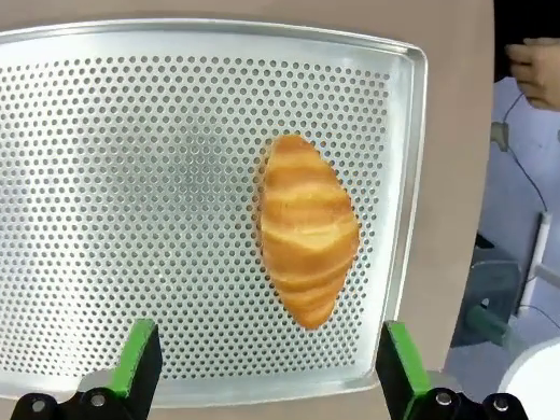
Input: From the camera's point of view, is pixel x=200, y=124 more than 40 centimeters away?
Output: No.
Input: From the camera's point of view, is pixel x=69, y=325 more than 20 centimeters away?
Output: Yes.
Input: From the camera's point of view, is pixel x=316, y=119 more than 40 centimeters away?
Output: No.
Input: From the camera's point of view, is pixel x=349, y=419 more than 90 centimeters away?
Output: No.
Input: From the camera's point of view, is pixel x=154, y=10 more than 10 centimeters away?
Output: Yes.
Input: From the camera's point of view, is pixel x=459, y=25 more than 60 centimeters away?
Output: No.
